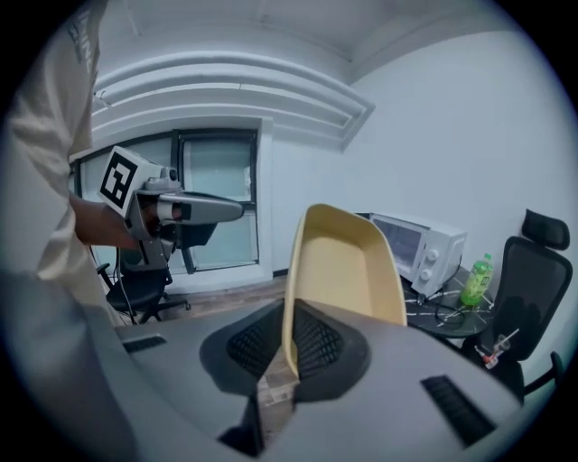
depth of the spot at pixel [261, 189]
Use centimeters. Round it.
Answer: It's roughly 130 cm from the lens.
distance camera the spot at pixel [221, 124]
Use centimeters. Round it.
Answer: Depth: 114 cm.
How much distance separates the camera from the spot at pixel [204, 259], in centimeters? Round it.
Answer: Its depth is about 158 cm.
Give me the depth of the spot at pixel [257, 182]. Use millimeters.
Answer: I'd say 1385 mm.
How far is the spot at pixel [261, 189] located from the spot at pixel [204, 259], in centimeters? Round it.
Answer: Roughly 117 cm in a straight line.
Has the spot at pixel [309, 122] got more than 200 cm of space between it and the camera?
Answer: no
